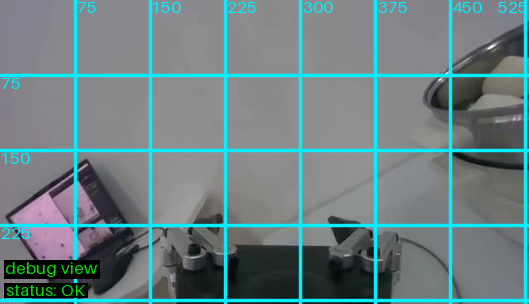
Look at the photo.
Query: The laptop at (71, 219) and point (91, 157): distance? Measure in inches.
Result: The distance is about 8 inches.
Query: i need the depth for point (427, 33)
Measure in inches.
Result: 24 inches from the camera.
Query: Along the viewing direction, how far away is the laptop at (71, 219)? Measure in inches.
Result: The depth is 31 inches.
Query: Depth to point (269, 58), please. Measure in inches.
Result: The camera is 25 inches from point (269, 58).
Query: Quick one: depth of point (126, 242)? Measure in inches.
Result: 29 inches.
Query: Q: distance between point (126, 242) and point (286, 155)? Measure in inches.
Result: Roughly 20 inches.
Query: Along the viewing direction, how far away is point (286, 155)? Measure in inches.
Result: 28 inches from the camera.
